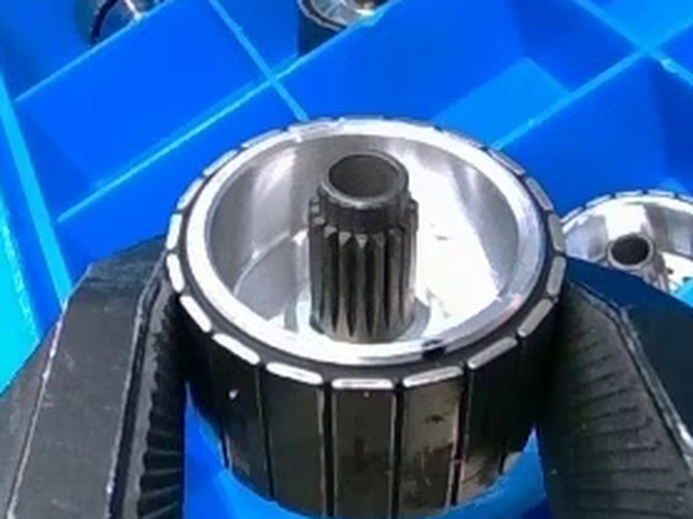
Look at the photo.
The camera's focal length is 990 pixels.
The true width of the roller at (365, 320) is 3cm.
